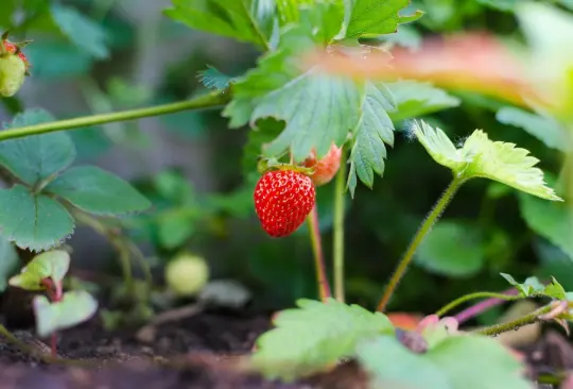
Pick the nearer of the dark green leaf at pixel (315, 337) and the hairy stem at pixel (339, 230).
The dark green leaf.
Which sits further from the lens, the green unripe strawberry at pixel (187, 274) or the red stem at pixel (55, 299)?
The green unripe strawberry.
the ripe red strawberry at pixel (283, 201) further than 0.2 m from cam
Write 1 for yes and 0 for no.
1
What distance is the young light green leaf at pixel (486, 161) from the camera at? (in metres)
About 0.360 m.
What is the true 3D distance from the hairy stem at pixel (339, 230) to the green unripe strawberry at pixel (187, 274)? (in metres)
About 0.117 m.
